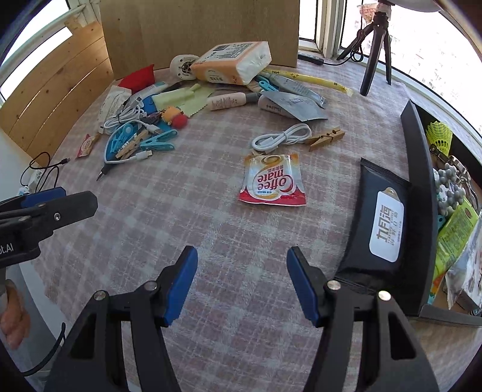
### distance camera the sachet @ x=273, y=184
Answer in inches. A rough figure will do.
Around 7in

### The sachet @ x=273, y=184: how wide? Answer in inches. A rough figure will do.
Around 2in

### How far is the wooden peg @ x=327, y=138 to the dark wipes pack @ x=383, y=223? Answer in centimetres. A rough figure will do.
Around 11cm

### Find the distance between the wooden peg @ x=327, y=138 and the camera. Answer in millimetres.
Around 190mm

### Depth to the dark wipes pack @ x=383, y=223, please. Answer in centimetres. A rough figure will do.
Around 14cm

